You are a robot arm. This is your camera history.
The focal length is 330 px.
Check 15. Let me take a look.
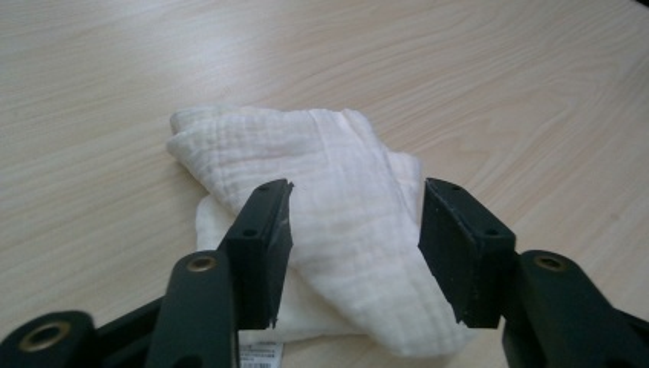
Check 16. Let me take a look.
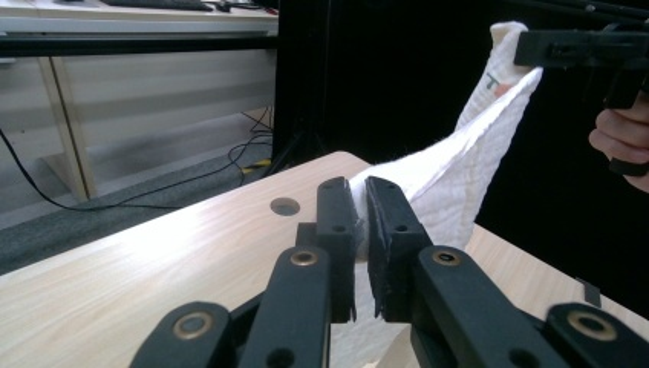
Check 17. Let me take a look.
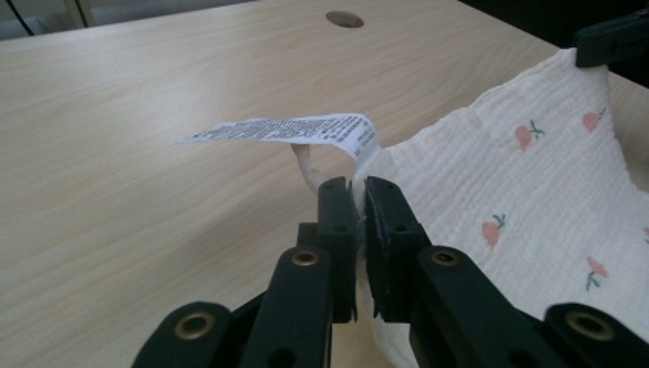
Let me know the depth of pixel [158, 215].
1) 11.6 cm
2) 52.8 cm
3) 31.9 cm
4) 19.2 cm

4

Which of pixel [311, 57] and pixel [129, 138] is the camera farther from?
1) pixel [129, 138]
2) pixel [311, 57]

2

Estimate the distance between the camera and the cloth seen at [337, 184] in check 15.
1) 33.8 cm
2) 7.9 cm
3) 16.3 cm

3

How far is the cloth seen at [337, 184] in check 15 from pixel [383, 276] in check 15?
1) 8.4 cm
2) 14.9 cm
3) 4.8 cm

3

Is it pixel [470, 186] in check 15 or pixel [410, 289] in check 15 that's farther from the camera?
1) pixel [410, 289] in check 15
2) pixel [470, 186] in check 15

2

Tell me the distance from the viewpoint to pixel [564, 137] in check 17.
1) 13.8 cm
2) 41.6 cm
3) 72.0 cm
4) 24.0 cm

4

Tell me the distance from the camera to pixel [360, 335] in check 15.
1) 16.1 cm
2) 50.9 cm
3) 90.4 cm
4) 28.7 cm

1

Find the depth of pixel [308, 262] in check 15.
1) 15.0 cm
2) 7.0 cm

1

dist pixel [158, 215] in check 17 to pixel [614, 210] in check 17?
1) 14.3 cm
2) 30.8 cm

2

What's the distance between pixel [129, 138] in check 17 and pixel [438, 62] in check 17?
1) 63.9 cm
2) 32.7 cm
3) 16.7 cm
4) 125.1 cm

2

